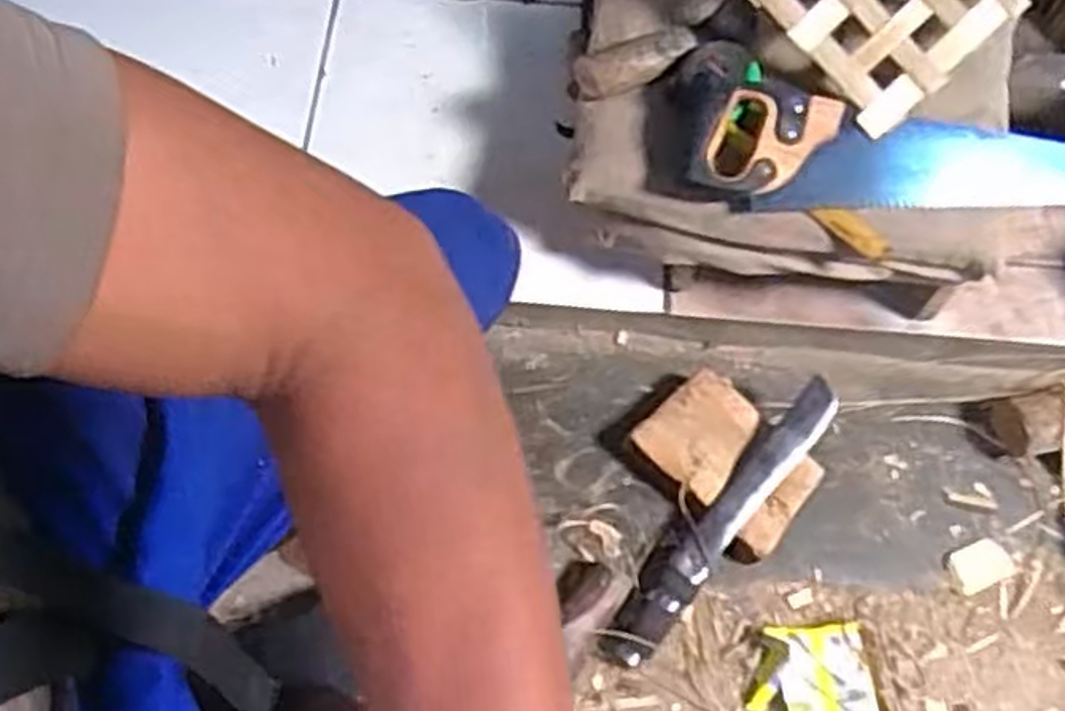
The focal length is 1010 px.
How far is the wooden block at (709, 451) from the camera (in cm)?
100.1
